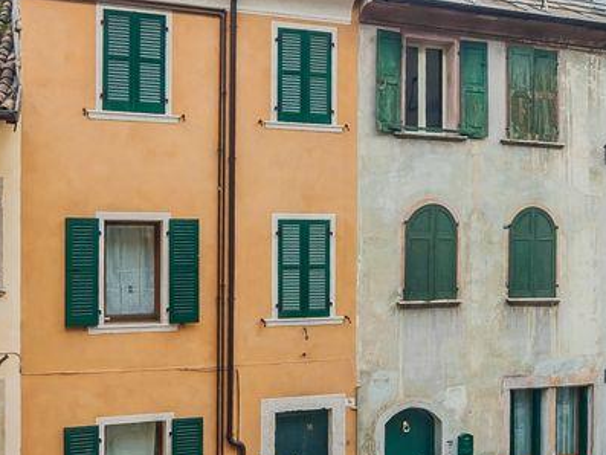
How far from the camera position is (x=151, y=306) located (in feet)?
49.4

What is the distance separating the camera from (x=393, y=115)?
15.9 m

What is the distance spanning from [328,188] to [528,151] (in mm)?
4206

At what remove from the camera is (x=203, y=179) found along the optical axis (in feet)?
49.4

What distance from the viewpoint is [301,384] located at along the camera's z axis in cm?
1538

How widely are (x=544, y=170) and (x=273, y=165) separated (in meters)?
5.49

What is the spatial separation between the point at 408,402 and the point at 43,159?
748 cm

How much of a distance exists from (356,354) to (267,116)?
14.8 feet

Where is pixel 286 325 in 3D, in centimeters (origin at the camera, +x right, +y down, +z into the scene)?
(-26, 171, 1531)

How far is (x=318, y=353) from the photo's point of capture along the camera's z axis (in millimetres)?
15459

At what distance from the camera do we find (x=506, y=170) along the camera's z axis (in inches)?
652

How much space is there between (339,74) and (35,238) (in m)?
5.77

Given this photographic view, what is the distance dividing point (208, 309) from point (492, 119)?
6420 mm

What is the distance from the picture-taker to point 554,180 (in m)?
16.9

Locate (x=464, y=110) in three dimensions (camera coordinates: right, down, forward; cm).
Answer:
(308, -222, 1623)

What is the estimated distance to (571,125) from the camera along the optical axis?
55.9 feet

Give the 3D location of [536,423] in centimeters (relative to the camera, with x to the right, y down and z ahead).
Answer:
(465, 392, 1687)

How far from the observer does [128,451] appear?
14.9m
